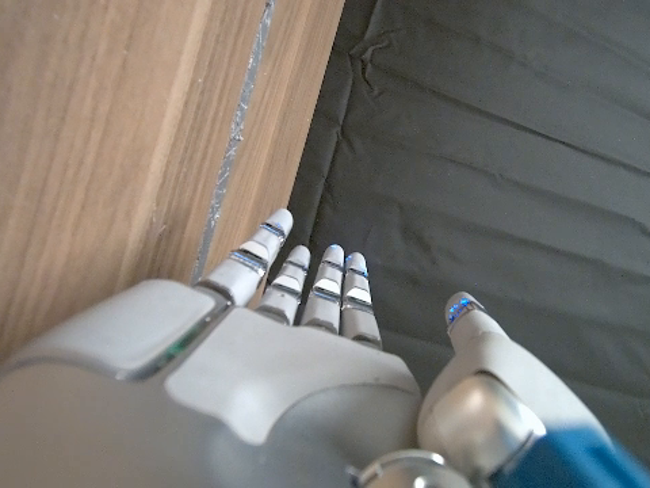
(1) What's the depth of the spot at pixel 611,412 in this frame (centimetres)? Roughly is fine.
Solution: 47
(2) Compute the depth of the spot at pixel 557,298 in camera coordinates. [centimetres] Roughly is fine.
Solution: 48
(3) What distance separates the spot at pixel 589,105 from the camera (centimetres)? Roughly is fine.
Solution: 48
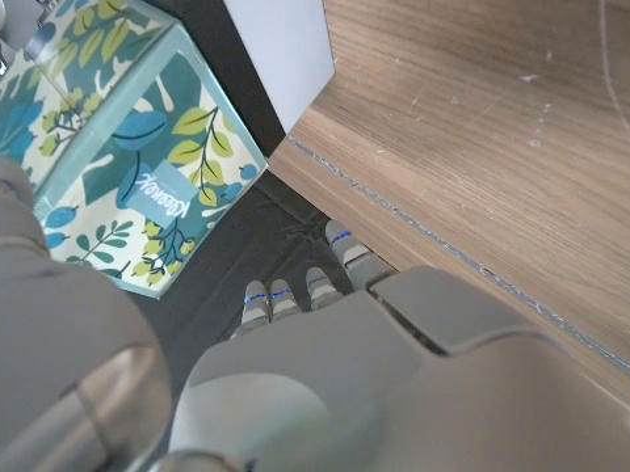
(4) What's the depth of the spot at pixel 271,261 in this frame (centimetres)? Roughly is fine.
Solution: 66
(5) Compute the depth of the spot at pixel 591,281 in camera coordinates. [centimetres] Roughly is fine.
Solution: 23
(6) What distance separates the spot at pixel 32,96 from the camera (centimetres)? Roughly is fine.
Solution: 13
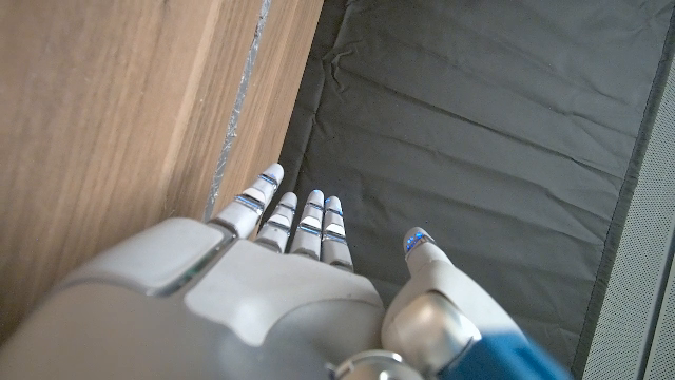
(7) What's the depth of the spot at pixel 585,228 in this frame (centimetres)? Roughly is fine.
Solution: 56
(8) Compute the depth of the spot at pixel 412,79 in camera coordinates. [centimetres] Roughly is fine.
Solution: 53
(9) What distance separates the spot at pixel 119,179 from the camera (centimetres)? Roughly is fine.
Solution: 13
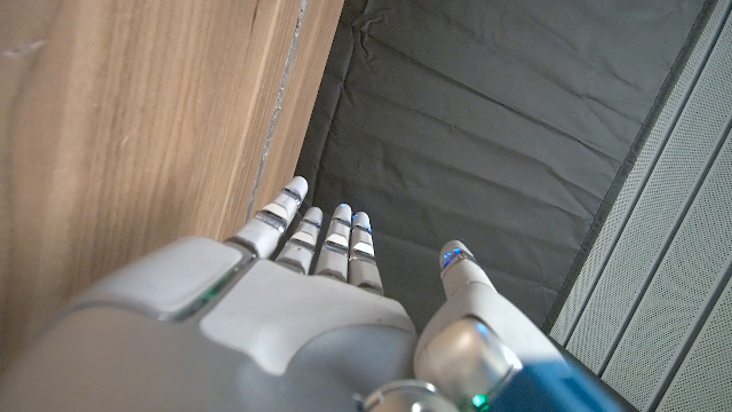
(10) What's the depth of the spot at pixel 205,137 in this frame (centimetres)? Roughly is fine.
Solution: 21
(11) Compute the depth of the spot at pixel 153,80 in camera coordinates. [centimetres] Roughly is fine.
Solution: 14
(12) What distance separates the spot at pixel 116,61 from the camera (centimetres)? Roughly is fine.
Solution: 12
